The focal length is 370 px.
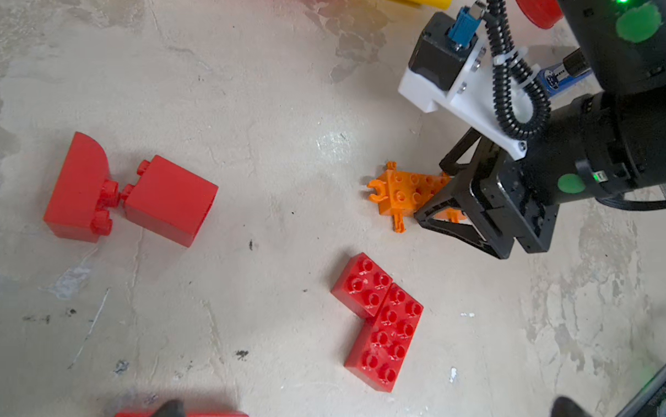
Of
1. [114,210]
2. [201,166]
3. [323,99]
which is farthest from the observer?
[323,99]

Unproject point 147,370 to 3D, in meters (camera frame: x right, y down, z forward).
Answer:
(-0.102, 0.084, 0.220)

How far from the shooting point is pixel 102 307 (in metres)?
0.221

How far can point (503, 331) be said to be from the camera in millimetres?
328

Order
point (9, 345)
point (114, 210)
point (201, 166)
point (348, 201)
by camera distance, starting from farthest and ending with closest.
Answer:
point (348, 201), point (201, 166), point (114, 210), point (9, 345)

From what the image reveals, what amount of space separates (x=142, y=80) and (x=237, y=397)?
8.09 inches

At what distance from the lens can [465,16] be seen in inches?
7.90

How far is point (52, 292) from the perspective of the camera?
8.44 inches

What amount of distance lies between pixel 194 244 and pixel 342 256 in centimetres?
10.4

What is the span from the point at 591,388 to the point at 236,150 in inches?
15.64

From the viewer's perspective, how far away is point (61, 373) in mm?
206

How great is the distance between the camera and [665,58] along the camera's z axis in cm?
14.6

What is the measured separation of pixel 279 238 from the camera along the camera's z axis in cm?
27.2

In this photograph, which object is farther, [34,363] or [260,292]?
[260,292]

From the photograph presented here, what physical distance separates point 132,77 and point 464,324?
1.018 ft

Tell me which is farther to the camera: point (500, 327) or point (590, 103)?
point (500, 327)

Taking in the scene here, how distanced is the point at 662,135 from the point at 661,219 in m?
0.481

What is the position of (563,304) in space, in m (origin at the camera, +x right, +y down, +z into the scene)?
(0.244, 0.094, 0.371)

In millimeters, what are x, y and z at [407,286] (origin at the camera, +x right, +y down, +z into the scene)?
(62, 59, 302)

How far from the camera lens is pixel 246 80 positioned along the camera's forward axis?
300 millimetres

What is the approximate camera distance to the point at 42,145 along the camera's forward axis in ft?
0.765

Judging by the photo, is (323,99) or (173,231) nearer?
(173,231)

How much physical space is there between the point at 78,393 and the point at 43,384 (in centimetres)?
1.6
